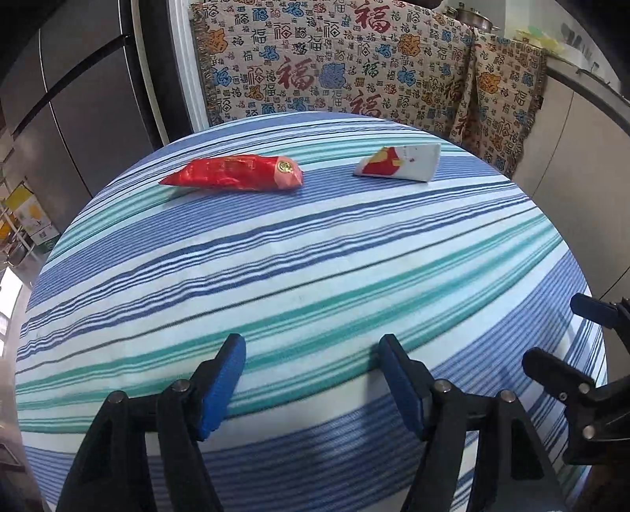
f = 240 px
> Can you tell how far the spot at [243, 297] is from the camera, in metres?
0.144 metres.
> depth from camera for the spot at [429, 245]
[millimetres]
170 millimetres.
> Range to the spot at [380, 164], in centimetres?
20.3 centimetres.
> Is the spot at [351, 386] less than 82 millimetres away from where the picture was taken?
No.
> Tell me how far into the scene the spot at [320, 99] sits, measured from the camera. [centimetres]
66.7 centimetres.
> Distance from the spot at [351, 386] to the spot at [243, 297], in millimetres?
81 millimetres.
